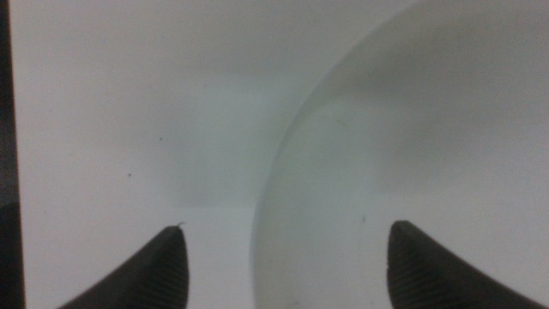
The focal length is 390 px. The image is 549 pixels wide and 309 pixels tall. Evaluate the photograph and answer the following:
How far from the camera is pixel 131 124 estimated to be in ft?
0.469

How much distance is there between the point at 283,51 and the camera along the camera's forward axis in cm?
14.6

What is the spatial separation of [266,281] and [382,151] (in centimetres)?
6.7

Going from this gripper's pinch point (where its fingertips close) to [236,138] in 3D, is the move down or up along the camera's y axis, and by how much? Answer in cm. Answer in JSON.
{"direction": "up", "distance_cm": 3.5}

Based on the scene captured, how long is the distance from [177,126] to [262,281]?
0.067 m

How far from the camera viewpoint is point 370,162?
15.2cm

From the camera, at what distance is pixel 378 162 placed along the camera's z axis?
0.500 feet

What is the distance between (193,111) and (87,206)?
0.173 ft

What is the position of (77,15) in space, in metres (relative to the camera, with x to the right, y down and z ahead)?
(-0.071, -0.050, 0.137)

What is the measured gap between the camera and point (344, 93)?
0.149m

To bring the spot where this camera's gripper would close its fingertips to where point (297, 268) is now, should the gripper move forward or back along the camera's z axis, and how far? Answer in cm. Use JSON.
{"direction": "forward", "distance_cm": 3.2}

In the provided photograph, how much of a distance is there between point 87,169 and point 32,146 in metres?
0.020

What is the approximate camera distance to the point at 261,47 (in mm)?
145

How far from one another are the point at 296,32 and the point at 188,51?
1.60 inches

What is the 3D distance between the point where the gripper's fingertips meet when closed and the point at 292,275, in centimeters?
3.7

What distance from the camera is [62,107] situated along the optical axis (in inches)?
5.50

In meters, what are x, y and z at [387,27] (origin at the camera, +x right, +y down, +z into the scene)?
(0.042, -0.050, 0.149)

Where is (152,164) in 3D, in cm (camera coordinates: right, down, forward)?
(-4.7, 0.3, 14.5)

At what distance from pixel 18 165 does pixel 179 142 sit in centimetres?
6.0

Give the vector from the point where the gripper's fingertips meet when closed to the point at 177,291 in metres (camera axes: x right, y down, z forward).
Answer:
(-0.032, 0.009, -0.011)

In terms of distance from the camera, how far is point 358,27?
0.148 meters

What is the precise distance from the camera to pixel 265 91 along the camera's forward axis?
146 millimetres
